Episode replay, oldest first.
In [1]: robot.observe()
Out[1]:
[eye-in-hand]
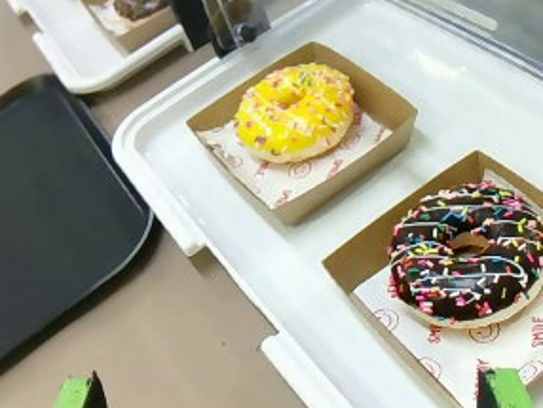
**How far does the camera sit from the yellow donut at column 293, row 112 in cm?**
~50.3 cm

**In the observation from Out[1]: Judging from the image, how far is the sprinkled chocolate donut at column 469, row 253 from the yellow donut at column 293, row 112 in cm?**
~18.7 cm

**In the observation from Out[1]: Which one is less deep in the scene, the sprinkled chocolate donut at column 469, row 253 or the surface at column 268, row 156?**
the sprinkled chocolate donut at column 469, row 253

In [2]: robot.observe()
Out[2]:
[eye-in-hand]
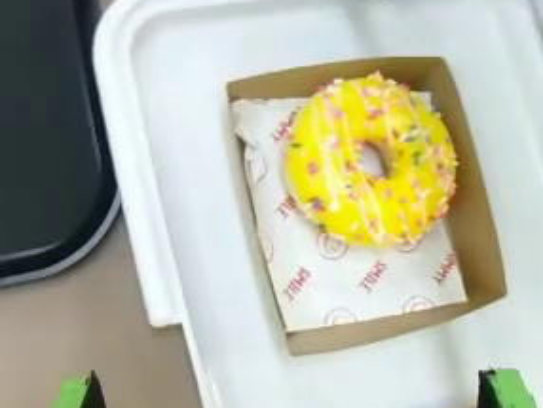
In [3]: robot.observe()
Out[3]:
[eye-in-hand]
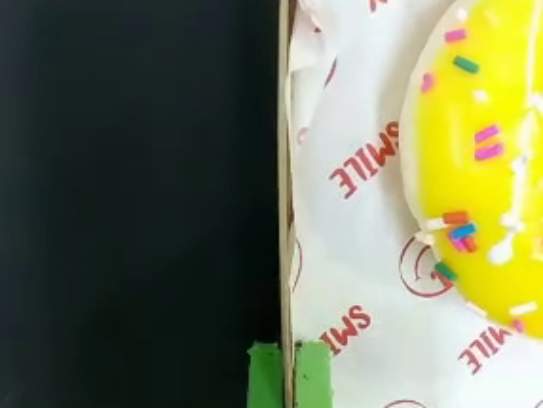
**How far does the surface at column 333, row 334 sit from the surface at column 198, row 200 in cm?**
~4.2 cm

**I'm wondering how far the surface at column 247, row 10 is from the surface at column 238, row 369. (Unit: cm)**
~8.3 cm

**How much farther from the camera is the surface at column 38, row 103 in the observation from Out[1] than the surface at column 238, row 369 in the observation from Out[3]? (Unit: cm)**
54.0 cm

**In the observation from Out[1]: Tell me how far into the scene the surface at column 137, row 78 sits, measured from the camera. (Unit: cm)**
~67.3 cm

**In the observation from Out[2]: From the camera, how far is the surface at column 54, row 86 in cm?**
~35.4 cm

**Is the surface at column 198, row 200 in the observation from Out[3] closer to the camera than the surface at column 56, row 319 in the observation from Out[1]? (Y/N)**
Y

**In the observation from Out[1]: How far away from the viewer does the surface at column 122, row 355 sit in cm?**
~46.1 cm

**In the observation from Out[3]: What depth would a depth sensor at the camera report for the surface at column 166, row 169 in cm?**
~14.9 cm

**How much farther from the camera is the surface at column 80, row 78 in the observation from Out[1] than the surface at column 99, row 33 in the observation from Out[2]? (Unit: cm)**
33.0 cm

